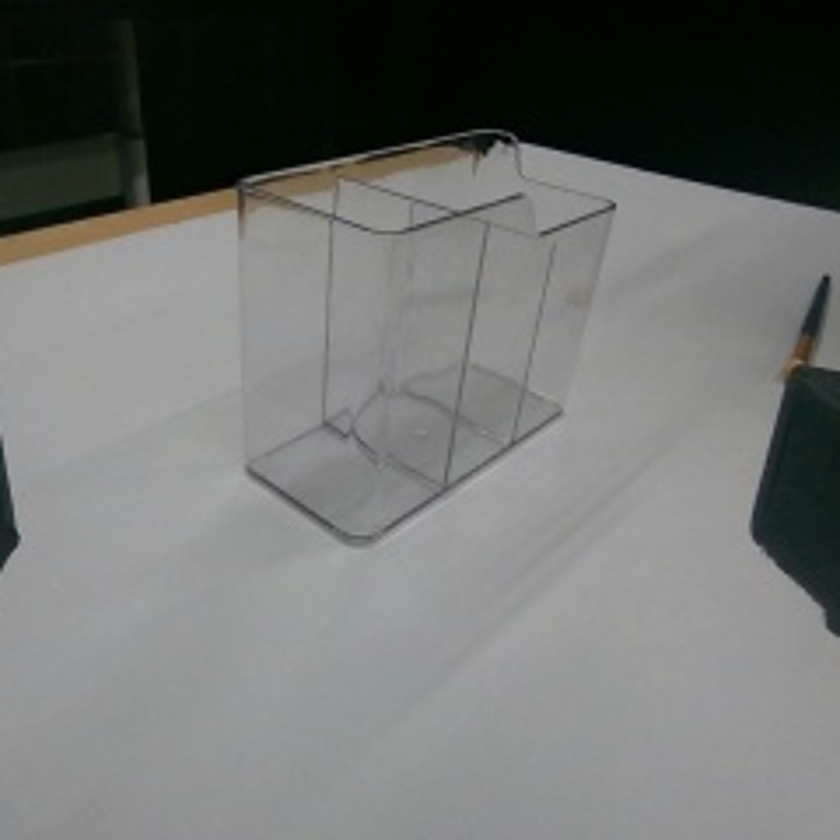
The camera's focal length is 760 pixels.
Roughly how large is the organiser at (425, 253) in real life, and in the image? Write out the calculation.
Real size ≈ 12.7 cm
Edges: (424, 143), (433, 500)
Size in the image = √((433 − 424)² + (500 − 143)²) = 357 px
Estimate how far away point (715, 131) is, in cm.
82.1
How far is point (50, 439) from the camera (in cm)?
28.0
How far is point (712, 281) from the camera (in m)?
0.46
